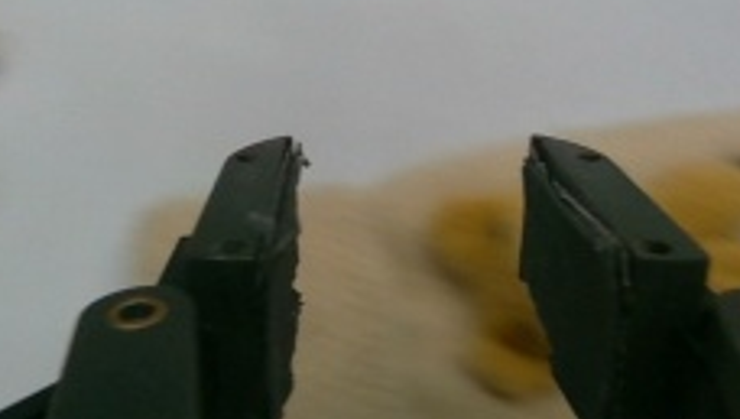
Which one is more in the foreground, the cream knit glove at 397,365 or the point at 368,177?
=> The cream knit glove at 397,365.
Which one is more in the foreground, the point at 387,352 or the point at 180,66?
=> The point at 387,352.
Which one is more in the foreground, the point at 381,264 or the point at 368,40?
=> The point at 381,264.
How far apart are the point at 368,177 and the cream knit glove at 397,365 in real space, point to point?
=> 5.9 cm.
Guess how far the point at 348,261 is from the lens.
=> 14.8 cm.
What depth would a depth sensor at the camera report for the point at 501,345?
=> 13.4 cm.
